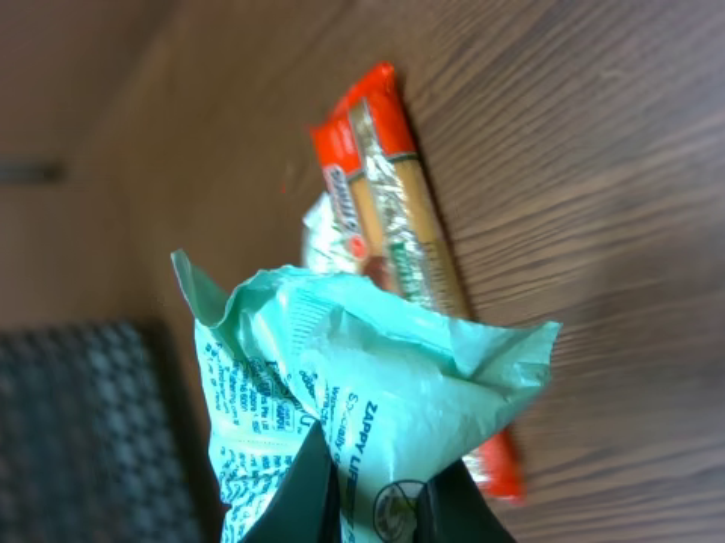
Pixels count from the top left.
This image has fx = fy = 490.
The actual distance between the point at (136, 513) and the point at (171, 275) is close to 27.7 centimeters.
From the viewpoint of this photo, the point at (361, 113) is 35.4 centimeters away.
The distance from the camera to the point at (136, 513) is 54.3 centimeters.
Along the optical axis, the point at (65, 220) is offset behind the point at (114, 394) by 28.1 centimeters.
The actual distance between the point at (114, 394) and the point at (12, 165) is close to 54.8 centimeters.
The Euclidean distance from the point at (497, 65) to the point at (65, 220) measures 79.9 centimeters.
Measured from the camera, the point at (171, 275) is 63.4 centimeters away.
